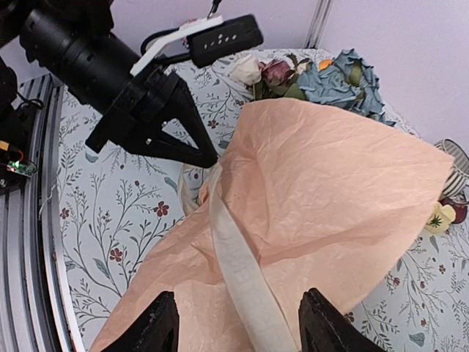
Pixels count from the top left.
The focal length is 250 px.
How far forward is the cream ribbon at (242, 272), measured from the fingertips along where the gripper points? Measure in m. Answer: ~0.043 metres
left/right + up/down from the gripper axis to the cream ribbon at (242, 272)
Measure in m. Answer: 0.003 metres to the right / 0.029 metres down
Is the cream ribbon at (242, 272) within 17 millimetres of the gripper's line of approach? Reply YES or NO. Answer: NO
